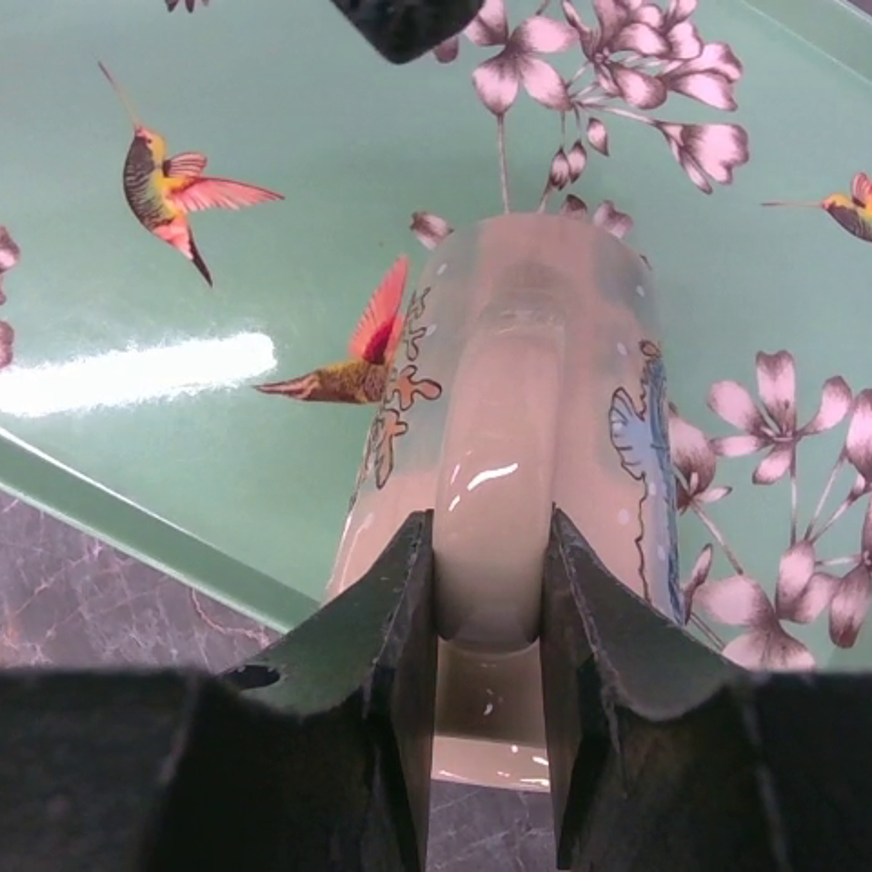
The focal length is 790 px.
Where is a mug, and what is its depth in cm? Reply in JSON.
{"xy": [516, 431], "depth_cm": 12.9}
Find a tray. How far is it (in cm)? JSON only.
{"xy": [2, 322], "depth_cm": 25.0}
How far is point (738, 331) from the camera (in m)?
0.30
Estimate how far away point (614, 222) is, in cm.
29.2
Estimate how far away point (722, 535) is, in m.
0.29
